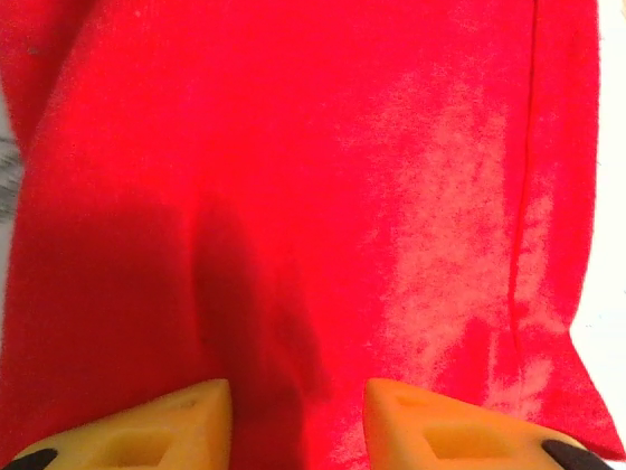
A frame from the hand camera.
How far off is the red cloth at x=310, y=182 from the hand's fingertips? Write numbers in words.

two inches

